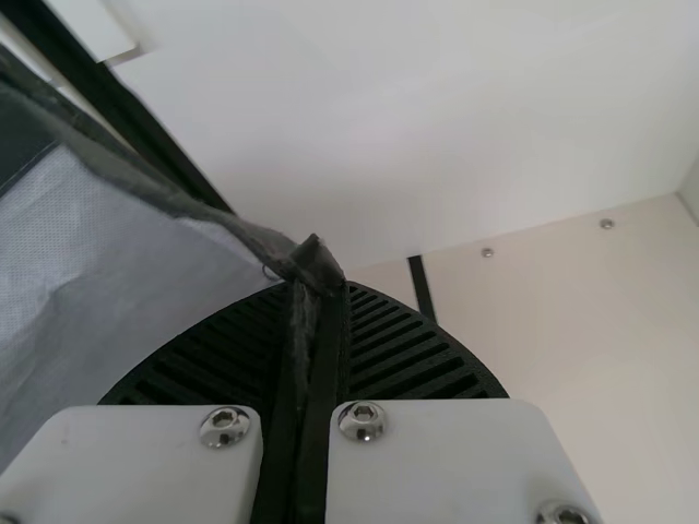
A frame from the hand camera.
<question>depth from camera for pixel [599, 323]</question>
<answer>17.8 inches</answer>
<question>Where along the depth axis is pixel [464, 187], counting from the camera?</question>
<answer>18.1 inches</answer>
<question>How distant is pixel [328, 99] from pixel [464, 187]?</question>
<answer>7.3 inches</answer>
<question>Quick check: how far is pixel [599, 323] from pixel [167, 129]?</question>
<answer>18.3 inches</answer>
